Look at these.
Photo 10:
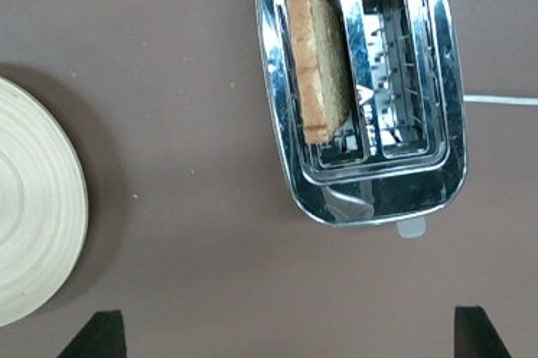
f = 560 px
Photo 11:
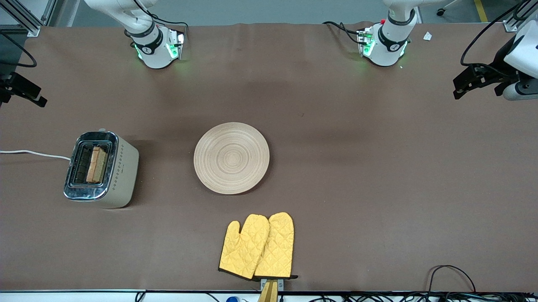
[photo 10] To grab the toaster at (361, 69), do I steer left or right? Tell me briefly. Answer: Looks like right.
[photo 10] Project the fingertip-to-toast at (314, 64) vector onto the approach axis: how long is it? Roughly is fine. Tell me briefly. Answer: Approx. 20 cm.
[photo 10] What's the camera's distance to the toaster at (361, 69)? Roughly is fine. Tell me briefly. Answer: 45 cm.
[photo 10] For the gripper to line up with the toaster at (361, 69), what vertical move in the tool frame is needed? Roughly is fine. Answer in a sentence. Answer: That's 6 cm up, gripper frame.
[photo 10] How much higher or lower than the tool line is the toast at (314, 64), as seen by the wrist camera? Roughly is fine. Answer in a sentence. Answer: Nudge it 7 cm up.
